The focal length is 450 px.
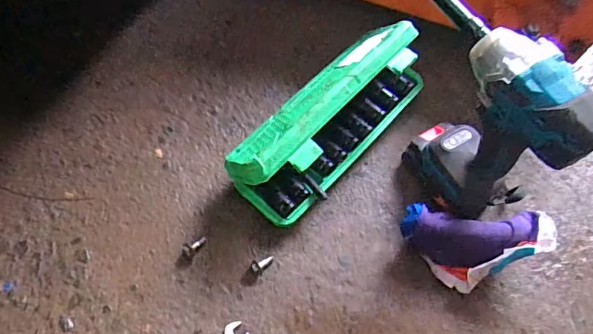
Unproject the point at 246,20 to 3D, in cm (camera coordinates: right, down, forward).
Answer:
(-7.5, -22.1, 67.2)

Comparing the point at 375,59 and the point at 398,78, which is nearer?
the point at 375,59

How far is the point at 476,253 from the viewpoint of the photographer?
0.493m

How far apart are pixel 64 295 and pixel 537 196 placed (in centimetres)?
58.4

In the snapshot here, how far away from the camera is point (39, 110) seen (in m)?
0.651

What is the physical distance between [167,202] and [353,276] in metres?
0.243

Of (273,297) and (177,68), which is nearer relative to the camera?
(273,297)

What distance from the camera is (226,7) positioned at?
2.229 ft

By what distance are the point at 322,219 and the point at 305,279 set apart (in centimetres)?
7.6

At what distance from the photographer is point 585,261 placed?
533 millimetres

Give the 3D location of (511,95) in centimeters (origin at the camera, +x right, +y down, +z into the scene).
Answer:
(18.2, -6.1, 37.8)

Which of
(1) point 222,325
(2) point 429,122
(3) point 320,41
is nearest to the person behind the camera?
(1) point 222,325

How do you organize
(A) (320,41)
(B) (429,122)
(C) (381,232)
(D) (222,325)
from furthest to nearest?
(A) (320,41)
(B) (429,122)
(C) (381,232)
(D) (222,325)

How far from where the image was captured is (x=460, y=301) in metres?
0.508

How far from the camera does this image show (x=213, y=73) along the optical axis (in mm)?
629

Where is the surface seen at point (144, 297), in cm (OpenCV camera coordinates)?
(-17.1, 14.7, 50.2)

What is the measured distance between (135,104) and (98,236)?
18.3 centimetres

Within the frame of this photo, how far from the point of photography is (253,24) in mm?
671

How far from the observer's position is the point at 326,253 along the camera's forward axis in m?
0.529

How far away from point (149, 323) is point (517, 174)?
0.489 metres

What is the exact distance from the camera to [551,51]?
0.372 meters

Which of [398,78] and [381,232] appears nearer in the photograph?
[381,232]

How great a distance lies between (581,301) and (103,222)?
0.568 meters
